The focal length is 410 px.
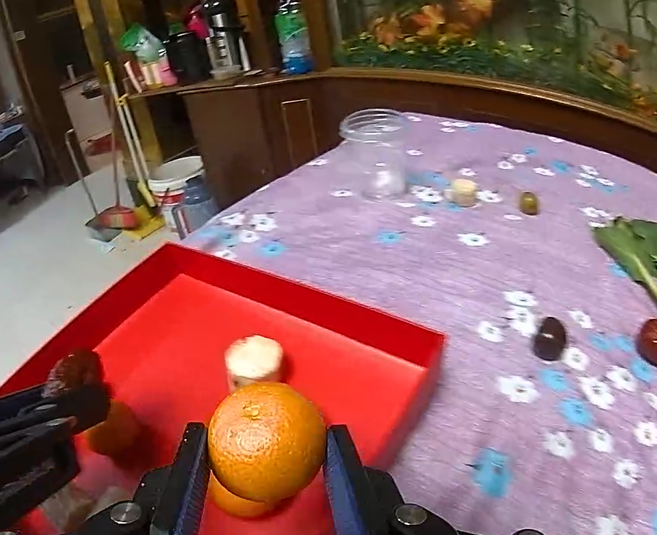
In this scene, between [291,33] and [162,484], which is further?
[291,33]

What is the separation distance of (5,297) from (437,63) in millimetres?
2383

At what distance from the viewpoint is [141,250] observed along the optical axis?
6.416 ft

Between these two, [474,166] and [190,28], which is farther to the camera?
[190,28]

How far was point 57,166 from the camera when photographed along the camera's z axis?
3025 millimetres

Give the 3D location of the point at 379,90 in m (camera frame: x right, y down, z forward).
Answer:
(0.192, -0.619, 1.340)

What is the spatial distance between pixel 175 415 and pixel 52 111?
379.0cm

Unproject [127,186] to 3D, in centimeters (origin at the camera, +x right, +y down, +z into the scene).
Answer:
(-114.1, -50.4, 215.4)

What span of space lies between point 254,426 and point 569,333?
25.9cm

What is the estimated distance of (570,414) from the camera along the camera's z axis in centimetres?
21.1

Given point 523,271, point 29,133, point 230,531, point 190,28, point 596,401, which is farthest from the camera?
point 29,133

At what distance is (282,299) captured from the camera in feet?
0.906

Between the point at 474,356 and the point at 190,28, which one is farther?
the point at 190,28

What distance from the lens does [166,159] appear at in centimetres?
206.6

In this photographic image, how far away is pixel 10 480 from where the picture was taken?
6.8 centimetres

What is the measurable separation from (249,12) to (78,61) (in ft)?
12.304

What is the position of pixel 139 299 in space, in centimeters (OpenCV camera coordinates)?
(-15.1, 2.3, 30.6)

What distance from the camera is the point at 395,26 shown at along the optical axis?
1.243 metres

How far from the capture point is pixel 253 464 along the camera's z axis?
0.311ft

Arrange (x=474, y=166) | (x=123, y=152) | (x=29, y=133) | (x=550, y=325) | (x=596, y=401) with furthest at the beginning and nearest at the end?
(x=29, y=133)
(x=123, y=152)
(x=474, y=166)
(x=550, y=325)
(x=596, y=401)

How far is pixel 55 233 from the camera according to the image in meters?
2.345

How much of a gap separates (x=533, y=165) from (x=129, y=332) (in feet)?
1.750

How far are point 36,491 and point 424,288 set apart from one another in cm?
28.9
